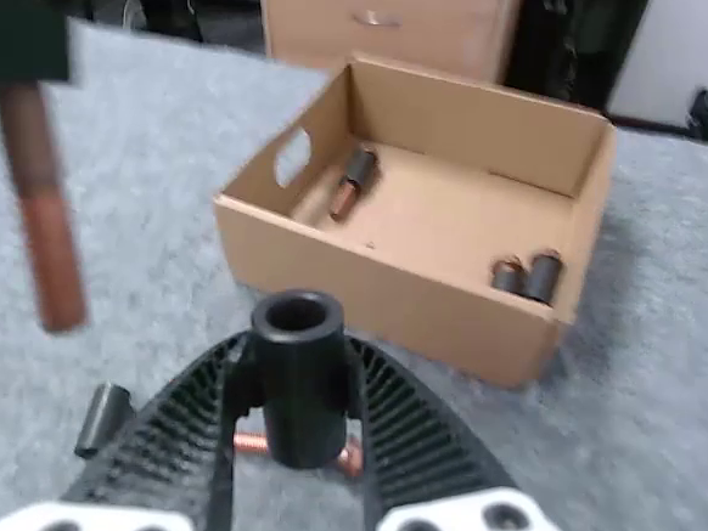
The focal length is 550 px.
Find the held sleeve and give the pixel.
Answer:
(298, 378)

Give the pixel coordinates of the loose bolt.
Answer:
[248,442]

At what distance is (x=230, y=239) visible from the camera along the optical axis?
1.058ft

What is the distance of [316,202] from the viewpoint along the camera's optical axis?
1.257 ft

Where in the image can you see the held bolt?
(44, 226)

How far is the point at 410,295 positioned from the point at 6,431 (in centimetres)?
21.4

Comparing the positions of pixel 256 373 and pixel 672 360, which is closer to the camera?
pixel 256 373

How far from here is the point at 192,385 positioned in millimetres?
104

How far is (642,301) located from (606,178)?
0.249 feet

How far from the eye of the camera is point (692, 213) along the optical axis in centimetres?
38.1

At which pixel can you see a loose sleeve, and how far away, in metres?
(102, 419), 0.266 metres

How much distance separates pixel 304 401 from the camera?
0.120m

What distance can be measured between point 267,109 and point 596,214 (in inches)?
10.94

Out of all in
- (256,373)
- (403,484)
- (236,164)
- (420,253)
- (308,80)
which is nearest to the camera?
(403,484)

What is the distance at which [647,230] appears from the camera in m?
0.371

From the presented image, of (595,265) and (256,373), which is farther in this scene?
(595,265)

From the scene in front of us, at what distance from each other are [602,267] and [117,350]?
29.3 cm

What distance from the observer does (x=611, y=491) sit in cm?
25.6

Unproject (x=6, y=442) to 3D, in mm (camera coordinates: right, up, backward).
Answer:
(-172, -88, -270)

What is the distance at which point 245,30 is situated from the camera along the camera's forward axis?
1818 millimetres

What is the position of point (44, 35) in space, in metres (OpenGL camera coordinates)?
(-0.057, 0.042, -0.099)

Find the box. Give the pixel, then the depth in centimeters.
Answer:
(442, 305), 27.8 centimeters
